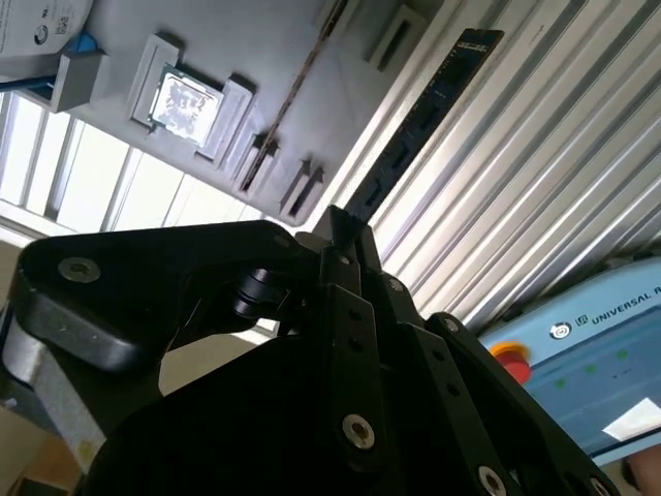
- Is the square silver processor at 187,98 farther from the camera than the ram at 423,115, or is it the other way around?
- The square silver processor
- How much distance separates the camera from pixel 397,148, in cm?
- Approx. 13.9 cm
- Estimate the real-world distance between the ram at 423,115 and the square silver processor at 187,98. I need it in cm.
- Approx. 16.9 cm
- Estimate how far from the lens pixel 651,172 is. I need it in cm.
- Approx. 29.8 cm
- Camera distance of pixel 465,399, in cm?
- Approx. 7.8 cm
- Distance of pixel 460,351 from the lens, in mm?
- Approx. 103 mm
